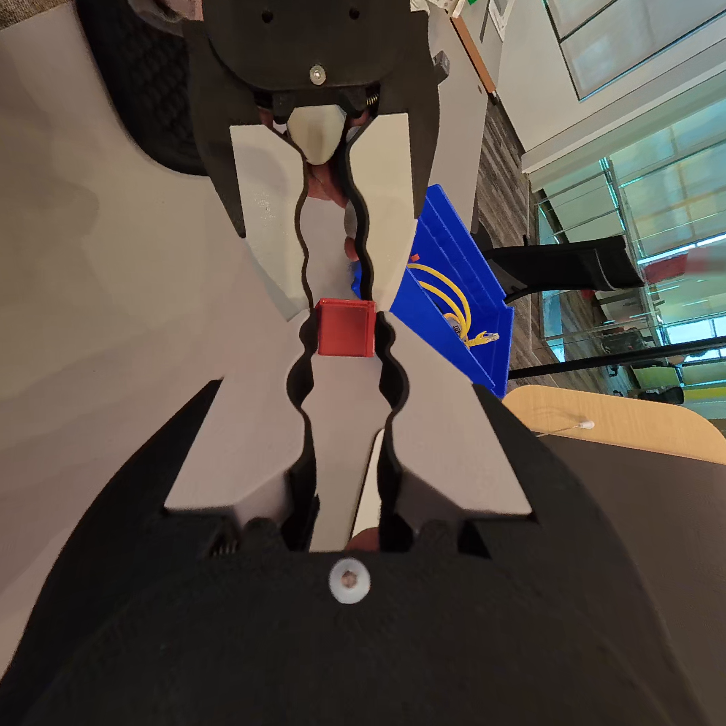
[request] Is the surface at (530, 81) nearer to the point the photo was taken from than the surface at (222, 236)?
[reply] no
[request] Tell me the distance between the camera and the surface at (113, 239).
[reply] 26.9 cm
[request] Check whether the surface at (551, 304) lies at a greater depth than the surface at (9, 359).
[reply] yes
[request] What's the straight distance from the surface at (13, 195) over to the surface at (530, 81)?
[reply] 550.6 cm
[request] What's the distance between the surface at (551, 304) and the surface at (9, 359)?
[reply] 457.4 cm
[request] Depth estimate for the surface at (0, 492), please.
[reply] 20.2 cm
